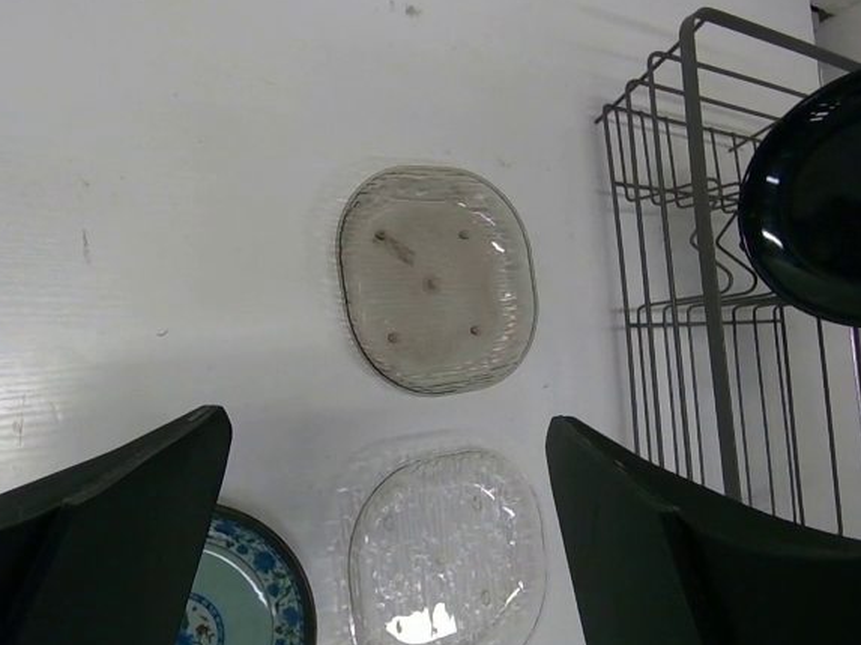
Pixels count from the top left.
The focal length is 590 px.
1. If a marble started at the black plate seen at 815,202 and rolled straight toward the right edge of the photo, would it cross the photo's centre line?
no
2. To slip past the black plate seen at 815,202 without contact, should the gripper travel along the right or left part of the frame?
left
